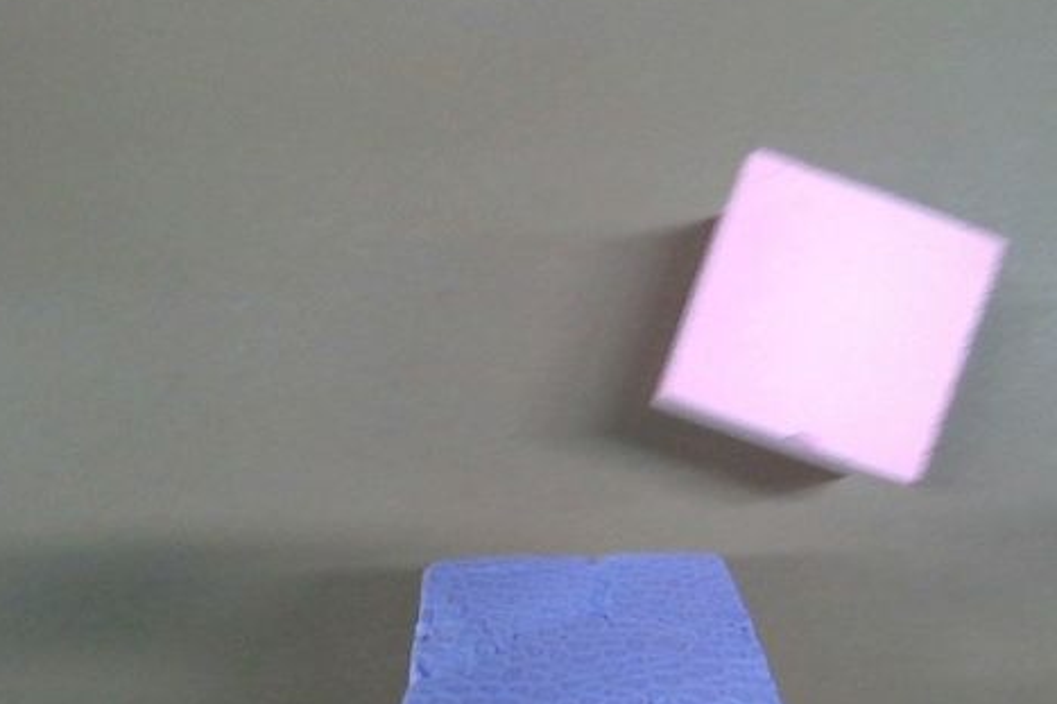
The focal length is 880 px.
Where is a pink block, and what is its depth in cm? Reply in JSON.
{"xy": [838, 295], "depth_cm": 19.8}
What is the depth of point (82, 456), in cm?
25.2
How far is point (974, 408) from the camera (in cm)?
25.9
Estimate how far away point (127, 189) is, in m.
0.252
